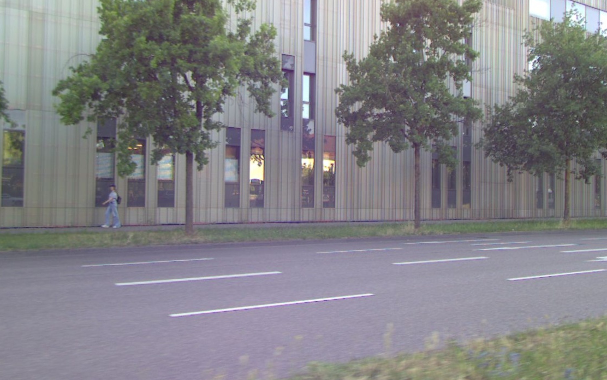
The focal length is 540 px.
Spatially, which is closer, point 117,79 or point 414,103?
point 117,79

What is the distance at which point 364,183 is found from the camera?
2960cm

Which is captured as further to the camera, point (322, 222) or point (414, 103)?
point (322, 222)

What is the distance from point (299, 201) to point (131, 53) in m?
13.0

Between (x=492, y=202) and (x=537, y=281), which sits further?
(x=492, y=202)

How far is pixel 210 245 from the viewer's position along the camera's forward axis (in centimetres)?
1532

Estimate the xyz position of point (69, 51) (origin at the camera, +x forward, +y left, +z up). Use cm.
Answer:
(2167, 953, 540)

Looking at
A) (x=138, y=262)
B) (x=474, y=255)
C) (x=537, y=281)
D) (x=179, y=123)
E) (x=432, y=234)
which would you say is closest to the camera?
(x=537, y=281)

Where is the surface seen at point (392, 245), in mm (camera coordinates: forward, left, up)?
(15216, -2494, -1509)

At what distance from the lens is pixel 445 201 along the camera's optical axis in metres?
32.9

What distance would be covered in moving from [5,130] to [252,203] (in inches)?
431

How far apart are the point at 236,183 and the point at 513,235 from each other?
12491mm

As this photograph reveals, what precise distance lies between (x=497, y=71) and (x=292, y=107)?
15899 millimetres

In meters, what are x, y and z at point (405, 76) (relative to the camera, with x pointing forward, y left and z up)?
(20.16, -3.82, 4.08)

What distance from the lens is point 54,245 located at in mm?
13896

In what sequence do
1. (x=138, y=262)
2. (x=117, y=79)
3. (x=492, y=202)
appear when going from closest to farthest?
1. (x=138, y=262)
2. (x=117, y=79)
3. (x=492, y=202)

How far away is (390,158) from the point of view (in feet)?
100

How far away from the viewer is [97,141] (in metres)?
22.6

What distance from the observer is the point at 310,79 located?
28.1 meters

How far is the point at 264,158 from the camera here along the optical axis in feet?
86.6

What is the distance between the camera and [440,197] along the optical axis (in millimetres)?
32803

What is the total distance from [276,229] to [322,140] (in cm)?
1073

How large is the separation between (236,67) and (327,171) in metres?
14.1
